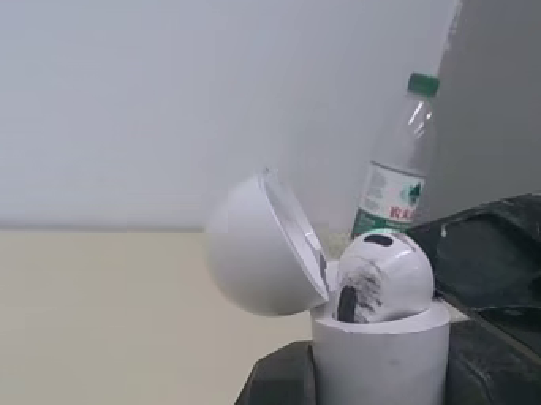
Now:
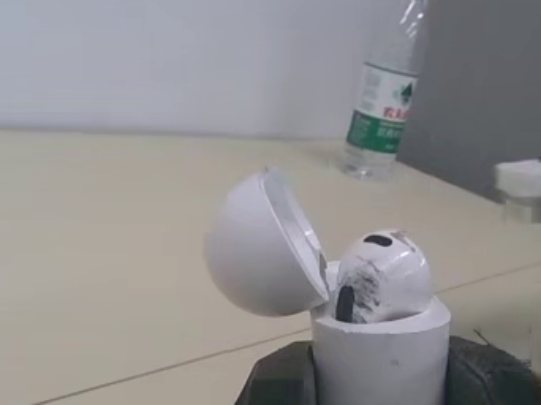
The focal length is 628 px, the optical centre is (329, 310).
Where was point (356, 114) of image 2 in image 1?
[361, 213]
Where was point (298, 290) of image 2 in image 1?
moved
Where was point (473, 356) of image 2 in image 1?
on the gripper
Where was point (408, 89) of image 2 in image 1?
[416, 189]
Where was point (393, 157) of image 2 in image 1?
hidden
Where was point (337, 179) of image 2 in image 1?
hidden
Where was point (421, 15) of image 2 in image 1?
[429, 115]
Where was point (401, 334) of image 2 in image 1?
moved
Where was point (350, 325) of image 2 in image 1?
moved
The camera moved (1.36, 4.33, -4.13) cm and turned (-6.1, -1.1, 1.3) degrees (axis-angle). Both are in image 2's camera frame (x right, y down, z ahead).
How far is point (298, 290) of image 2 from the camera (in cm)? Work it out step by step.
Match in image 1: it moved, so can't triangulate
Depth by eye ~ 8.6 cm
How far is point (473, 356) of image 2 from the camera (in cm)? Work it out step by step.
Match in image 1: it moves with the camera, so can't triangulate
Depth by eye ~ 8.5 cm
